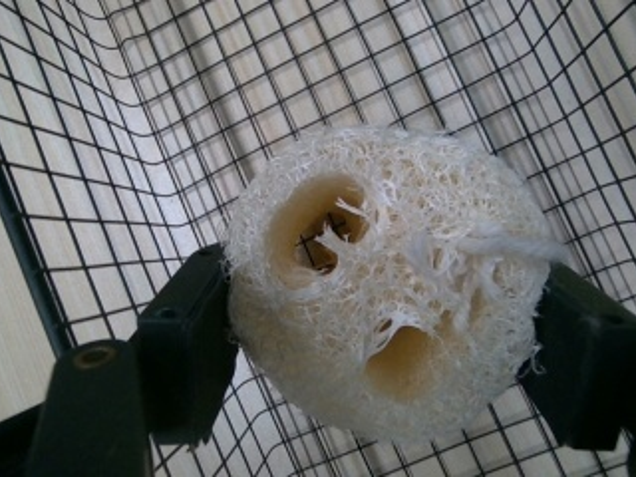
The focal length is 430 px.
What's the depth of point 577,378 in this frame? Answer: roughly 69mm
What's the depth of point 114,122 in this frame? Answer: roughly 179mm
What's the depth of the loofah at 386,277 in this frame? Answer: roughly 77mm
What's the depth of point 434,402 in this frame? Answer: roughly 79mm
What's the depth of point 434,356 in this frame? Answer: roughly 79mm
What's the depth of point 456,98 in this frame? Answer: roughly 158mm
